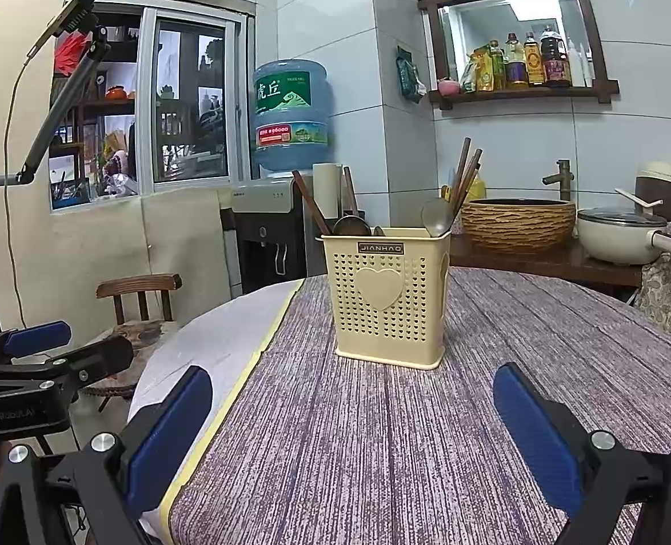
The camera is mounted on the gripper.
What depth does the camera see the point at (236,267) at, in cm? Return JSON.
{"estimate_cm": 126.6}
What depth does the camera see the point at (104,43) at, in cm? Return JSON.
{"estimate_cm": 29.7}
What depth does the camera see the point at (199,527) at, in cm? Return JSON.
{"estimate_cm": 18.5}
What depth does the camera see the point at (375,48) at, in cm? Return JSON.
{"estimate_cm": 101.0}
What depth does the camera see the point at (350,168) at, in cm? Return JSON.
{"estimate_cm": 119.8}
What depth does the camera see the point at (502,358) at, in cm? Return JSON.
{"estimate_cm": 38.5}
